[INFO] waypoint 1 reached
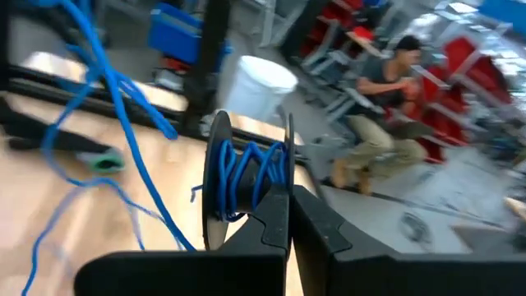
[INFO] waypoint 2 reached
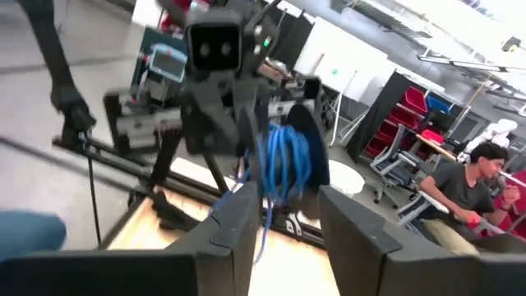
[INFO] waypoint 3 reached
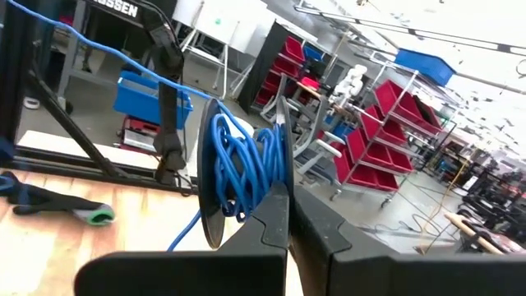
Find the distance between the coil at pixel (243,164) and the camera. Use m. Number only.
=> 0.12
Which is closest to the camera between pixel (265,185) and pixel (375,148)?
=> pixel (265,185)
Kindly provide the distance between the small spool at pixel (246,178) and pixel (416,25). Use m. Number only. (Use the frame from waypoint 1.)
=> 3.50
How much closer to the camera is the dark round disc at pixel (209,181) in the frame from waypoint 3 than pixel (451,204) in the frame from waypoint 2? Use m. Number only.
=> 1.86
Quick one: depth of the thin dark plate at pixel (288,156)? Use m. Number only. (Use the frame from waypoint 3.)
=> 0.11
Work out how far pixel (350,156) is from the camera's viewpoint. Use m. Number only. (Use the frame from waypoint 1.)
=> 2.18
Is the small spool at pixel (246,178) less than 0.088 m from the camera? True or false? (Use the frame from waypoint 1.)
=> false
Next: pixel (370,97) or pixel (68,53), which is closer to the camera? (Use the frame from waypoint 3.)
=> pixel (68,53)
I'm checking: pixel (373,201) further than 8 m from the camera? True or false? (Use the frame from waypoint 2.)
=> false
